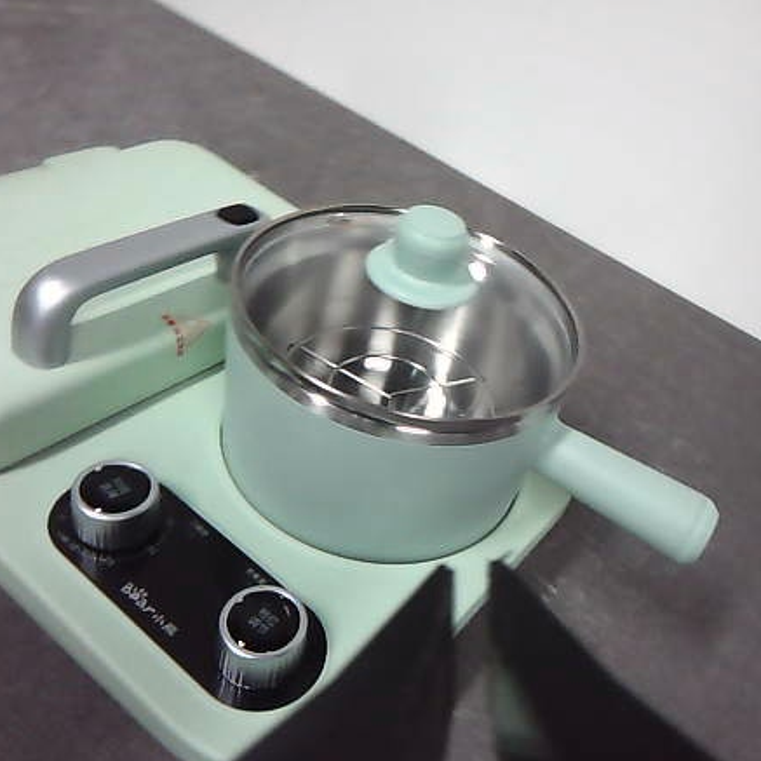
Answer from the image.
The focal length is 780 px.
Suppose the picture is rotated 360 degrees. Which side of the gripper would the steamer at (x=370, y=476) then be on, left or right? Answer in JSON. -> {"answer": "left"}
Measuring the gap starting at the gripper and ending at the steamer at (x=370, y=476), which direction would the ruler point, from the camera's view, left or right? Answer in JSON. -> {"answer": "left"}
